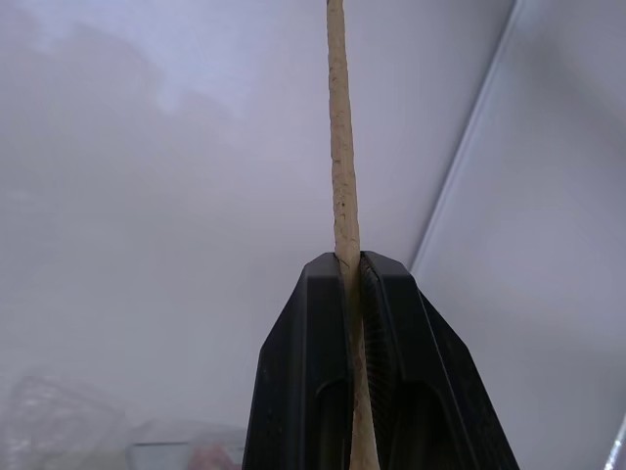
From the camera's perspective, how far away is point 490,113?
73.3cm

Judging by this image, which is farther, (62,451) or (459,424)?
(62,451)

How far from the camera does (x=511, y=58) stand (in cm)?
71.4

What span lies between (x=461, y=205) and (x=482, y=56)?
28.0cm

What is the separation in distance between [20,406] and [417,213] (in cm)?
66.5

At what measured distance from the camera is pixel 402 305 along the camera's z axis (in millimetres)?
71

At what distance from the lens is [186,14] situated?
0.446 meters

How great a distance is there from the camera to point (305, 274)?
0.261 ft

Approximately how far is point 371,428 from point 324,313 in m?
0.034

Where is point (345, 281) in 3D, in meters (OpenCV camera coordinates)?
(0.008, 0.010, 0.089)

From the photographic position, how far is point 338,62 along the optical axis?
0.342 feet

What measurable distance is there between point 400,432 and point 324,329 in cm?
2.1

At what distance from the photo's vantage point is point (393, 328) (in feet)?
0.219

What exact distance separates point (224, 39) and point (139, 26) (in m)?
0.097

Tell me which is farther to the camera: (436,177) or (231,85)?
(436,177)

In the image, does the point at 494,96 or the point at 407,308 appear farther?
the point at 494,96

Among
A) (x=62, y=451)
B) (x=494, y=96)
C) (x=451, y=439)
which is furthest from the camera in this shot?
(x=494, y=96)

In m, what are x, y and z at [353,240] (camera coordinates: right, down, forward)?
(0.010, 0.001, 0.095)

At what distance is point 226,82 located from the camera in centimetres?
48.9

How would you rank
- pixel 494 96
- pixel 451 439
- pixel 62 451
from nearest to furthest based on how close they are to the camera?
pixel 451 439 → pixel 62 451 → pixel 494 96

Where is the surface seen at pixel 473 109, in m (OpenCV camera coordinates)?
(0.314, -0.248, 0.745)

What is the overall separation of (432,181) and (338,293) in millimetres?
726

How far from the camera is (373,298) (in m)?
0.077
